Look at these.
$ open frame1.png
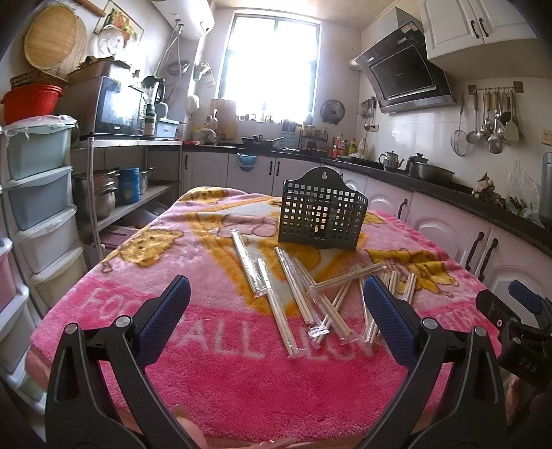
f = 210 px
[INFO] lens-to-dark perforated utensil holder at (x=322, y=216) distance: 42.9 cm
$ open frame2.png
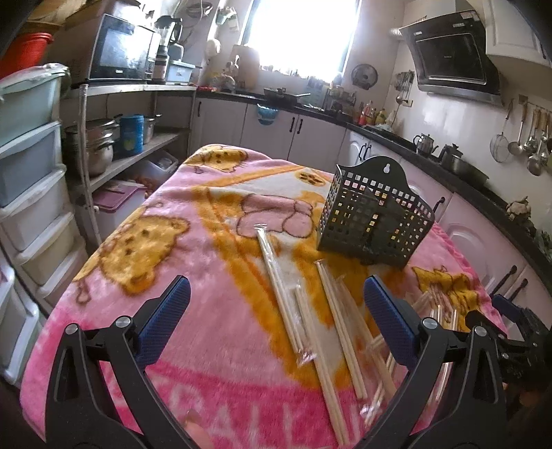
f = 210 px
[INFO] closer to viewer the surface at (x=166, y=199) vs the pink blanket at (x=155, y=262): the pink blanket at (x=155, y=262)
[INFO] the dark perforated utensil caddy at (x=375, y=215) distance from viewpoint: 29.9 cm
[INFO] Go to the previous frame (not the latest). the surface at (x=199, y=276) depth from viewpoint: 29.2 cm
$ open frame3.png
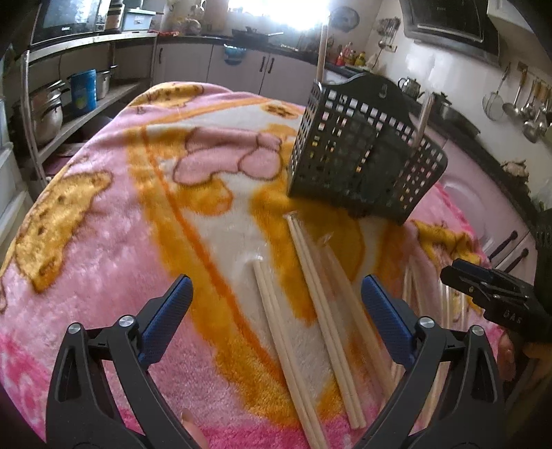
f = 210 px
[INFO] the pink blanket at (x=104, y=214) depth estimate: 14.8 cm
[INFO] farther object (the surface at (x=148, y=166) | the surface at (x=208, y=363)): the surface at (x=148, y=166)
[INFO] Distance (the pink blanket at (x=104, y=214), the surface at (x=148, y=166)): 8.3 cm
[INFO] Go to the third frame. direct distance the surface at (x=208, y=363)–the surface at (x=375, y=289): 10.5 cm
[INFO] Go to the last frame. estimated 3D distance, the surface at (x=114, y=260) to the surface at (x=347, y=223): 23.0 cm
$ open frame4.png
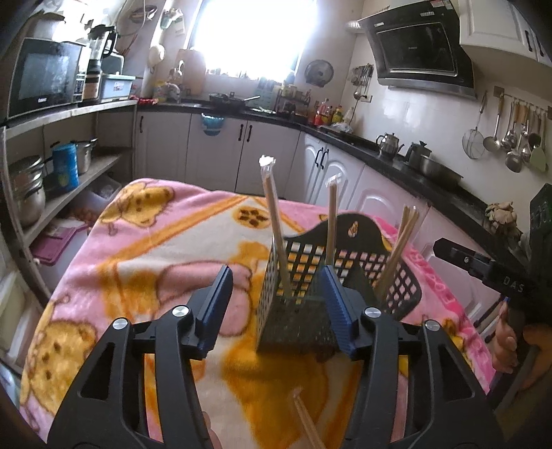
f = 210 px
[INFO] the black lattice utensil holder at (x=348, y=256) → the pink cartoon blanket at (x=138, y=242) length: 33.5 cm
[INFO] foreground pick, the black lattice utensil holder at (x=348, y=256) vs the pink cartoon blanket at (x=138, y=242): the black lattice utensil holder
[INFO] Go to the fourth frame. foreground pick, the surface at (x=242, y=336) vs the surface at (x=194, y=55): the surface at (x=242, y=336)
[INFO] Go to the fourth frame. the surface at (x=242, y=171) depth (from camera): 159.7 cm
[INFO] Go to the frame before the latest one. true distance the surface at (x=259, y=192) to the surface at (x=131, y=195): 13.4 cm
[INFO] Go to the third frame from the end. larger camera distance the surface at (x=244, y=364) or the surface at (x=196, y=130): the surface at (x=196, y=130)
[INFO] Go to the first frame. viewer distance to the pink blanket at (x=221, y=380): 14.4 cm
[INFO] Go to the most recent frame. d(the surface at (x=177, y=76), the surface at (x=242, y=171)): 96.8 cm
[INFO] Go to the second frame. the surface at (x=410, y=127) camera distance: 148.2 cm
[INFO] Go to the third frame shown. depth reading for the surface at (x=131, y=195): 17.3 cm
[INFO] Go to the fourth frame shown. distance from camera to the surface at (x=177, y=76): 125.3 cm
